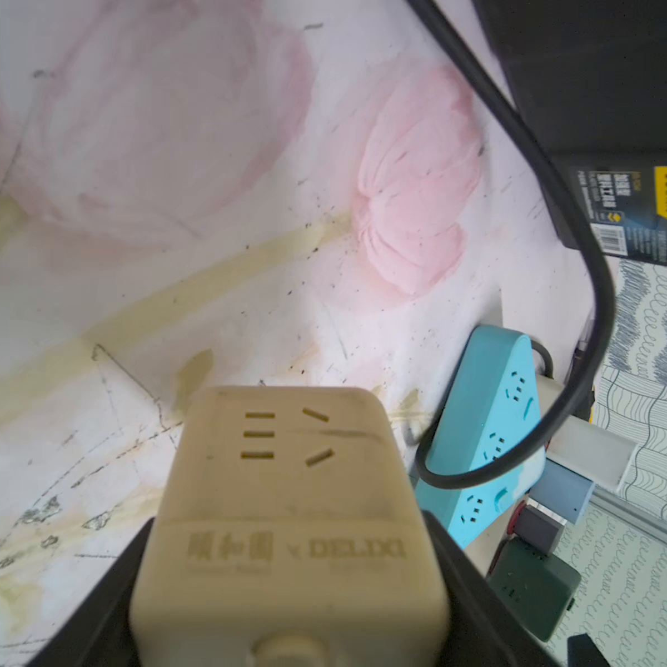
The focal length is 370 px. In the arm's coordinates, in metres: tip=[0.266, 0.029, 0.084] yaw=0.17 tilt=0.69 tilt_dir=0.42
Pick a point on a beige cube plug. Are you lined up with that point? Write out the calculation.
Beige cube plug: at (292, 507)
Spot straight below the gripper: (177, 417)
Offset right in the image ≈ -0.008 m, after correcting for the viewing angle (in raw pixels, the point is right of the landing spot)
Offset up in the image ≈ 0.022 m, after correcting for the viewing angle (in raw pixels, the point is below the landing spot)
Image right, in the arm's axes = (cos(yaw), sin(yaw)) = (cos(0.17), sin(0.17)) = (0.986, 0.169)
Image up, in the arm's axes = (-sin(yaw), cos(yaw)) = (-0.169, 0.986)
Move = offset right × image right + offset up × image up = -0.008 × (0.986, 0.169) + 0.022 × (-0.169, 0.986) = (-0.012, 0.020) m
Target = tip + move = (0.266, 0.029) + (-0.012, 0.020) = (0.254, 0.049) m
Length of the move = √((-0.012)² + 0.020²) = 0.023 m
Lined up (within 0.02 m)? 0.023 ≥ 0.02, so no
